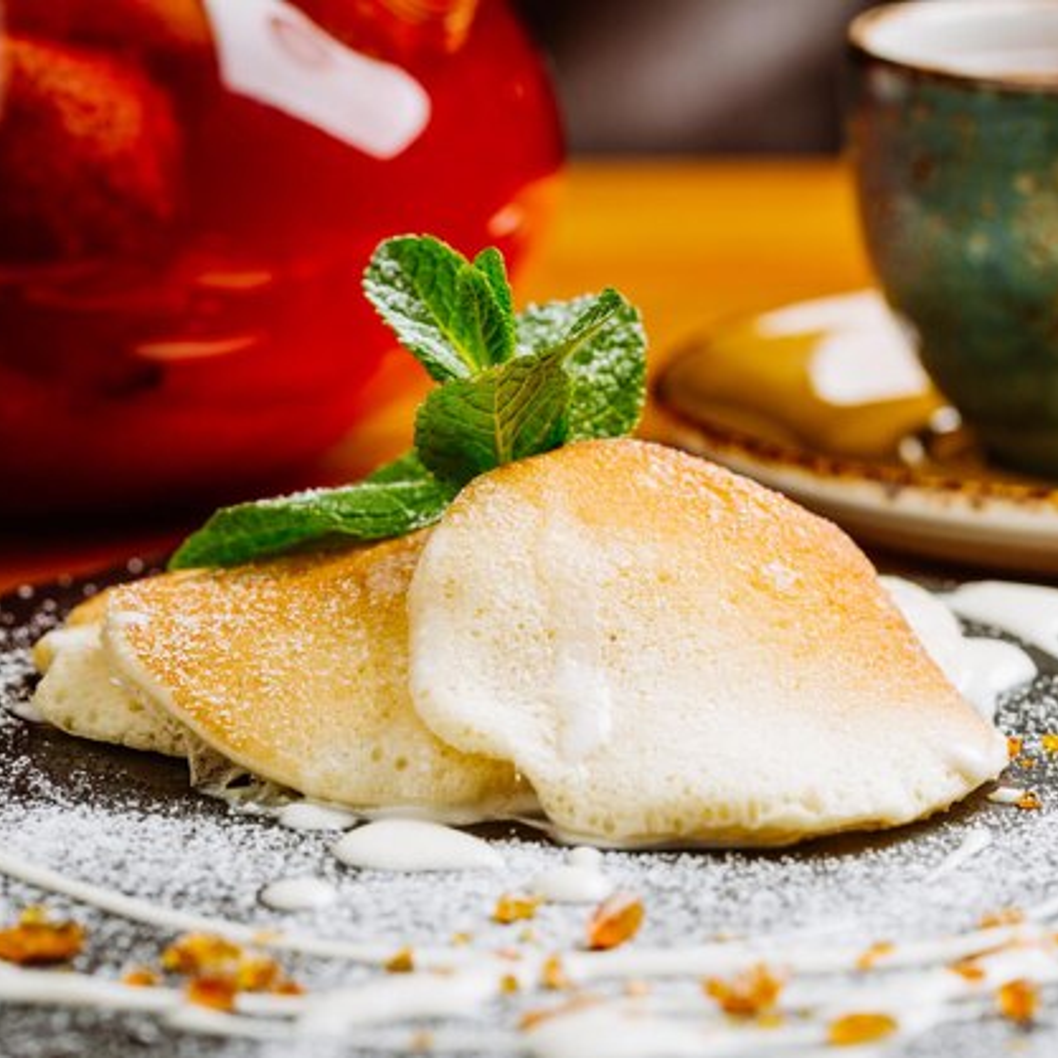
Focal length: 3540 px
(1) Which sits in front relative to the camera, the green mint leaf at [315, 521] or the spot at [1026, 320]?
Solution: The green mint leaf at [315, 521] is in front.
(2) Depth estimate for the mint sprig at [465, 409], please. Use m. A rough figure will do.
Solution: Looks like 0.42 m.
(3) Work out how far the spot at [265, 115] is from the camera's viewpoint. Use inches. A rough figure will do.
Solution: The depth is 19 in.
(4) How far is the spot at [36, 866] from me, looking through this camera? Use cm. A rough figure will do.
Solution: About 39 cm.
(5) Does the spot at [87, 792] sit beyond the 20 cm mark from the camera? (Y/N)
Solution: Y.
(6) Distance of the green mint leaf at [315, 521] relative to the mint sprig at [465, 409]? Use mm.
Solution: Looks like 24 mm.
